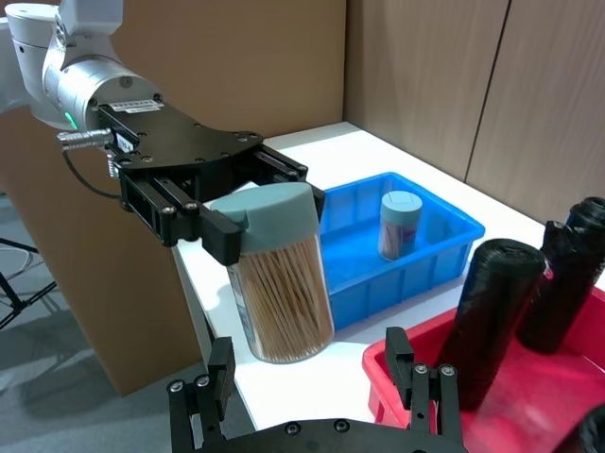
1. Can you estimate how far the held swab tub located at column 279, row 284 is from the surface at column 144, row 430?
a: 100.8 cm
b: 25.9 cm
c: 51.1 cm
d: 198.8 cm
a
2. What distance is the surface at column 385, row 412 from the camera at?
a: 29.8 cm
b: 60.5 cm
a
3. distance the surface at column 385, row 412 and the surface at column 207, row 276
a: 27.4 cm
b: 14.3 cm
a
